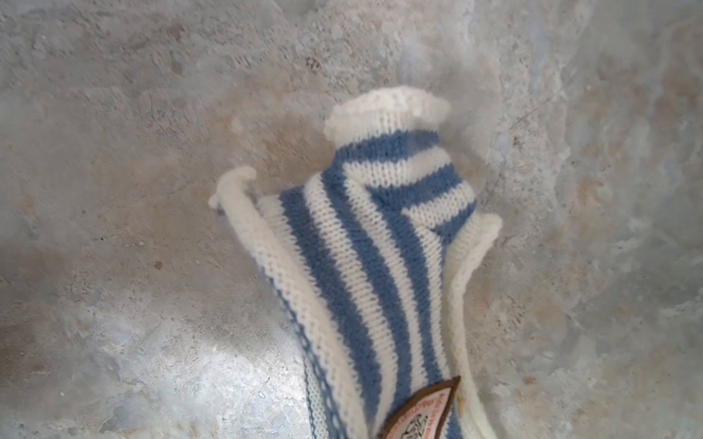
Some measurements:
Operator: What's the length of the vector from pixel column 444, row 76 to pixel column 596, row 5? Answer in millimeters. Leave out the unit.
Robot: 60
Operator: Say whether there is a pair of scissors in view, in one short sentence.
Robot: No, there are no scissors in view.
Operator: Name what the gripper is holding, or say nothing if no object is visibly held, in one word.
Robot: Nothing
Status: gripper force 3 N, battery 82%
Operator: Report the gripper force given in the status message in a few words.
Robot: 3 N
Operator: If I drew a straight line from pixel column 613, row 153 to the knit near column 381, row 279, how long would it be? Answer in millimeters. Leave out the unit.
Robot: 112
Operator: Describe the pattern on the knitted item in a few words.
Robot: Blue and white stripes
Operator: Pick the farther one: the knit near column 381, row 279 or pixel column 583, row 189.
Robot: pixel column 583, row 189
